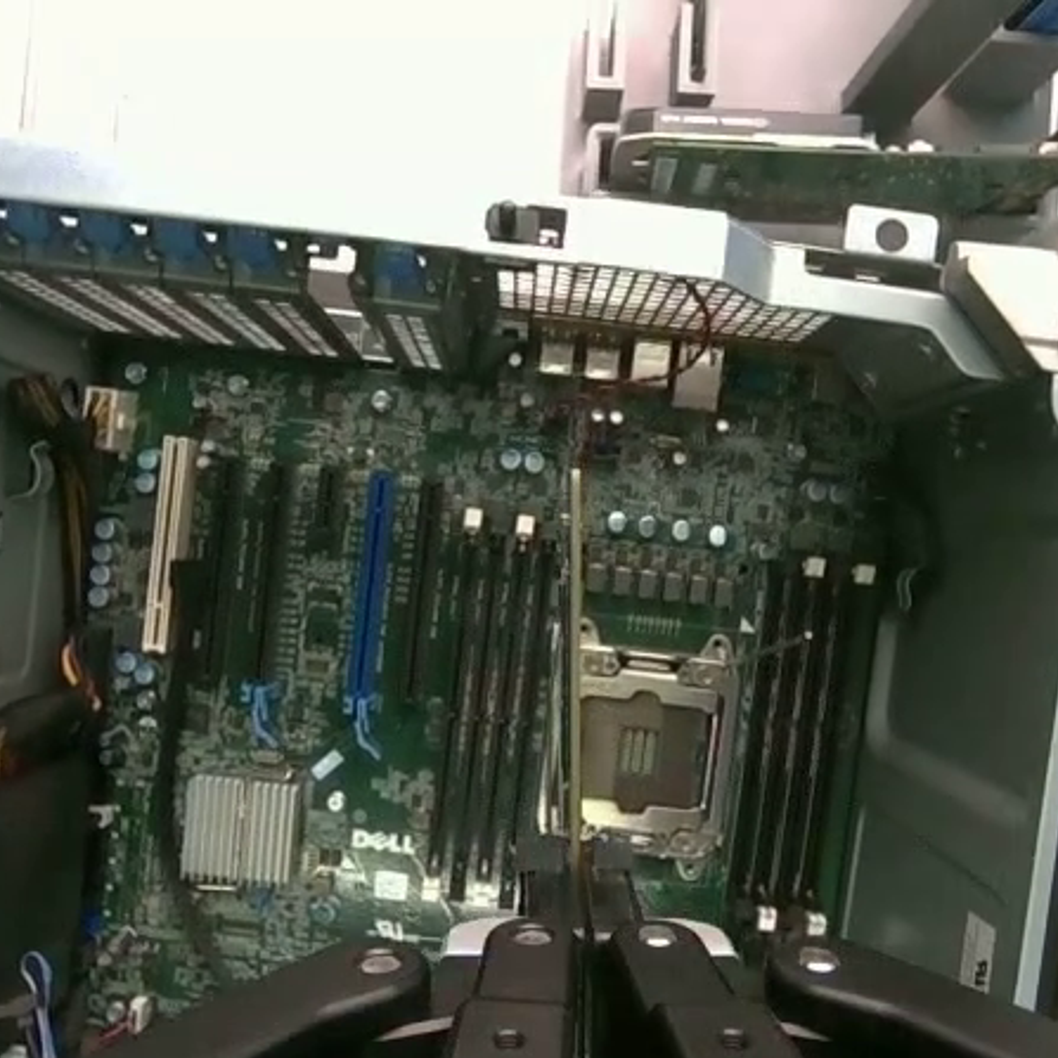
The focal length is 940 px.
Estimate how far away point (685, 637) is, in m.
0.382
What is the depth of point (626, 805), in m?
0.381
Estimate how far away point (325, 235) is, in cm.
22.9
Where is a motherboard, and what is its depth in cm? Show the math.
Pixel: (337, 569)
Edge pixels: (110, 686), (836, 686)
Span in the image = 836 − 110 = 726 px
True span ≈ 29.4 cm
Depth = focal length × true span / span in the image = 940 × 29.4 / 726 = 38.1 cm
